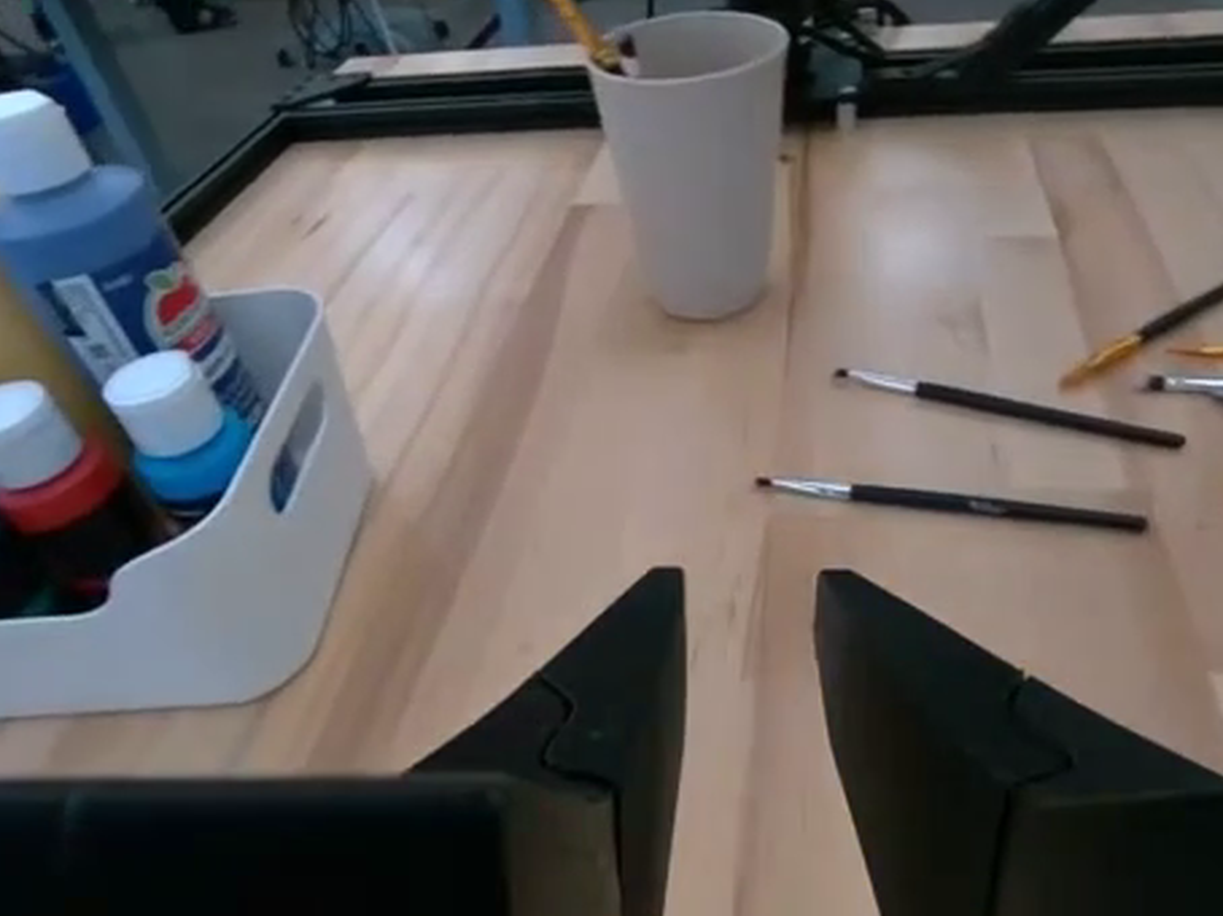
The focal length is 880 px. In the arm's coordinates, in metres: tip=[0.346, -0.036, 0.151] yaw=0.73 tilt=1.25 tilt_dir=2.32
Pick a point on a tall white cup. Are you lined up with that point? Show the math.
Tall white cup: at (696, 109)
Going straight down, the gripper lands: below the picture
Offset right in the picture ≈ -0.005 m
Offset up in the picture ≈ 0.275 m
Picture right, in the arm's axes = (cos(yaw), sin(yaw)) = (cos(0.73), sin(0.73)) = (0.745, 0.667)
Picture up, in the arm's axes = (-sin(yaw), cos(yaw)) = (-0.667, 0.745)
Move = offset right * picture right + offset up * picture up = -0.005 * (0.745, 0.667) + 0.275 * (-0.667, 0.745) = (-0.187, 0.202) m
Goal = tip + move = (0.346, -0.036) + (-0.187, 0.202) = (0.159, 0.166) m
Length of the move = sqrt((-0.187)^2 + 0.202^2) = 0.275 m
Lined up (within 0.02 m)? 0.275 >= 0.02, so no
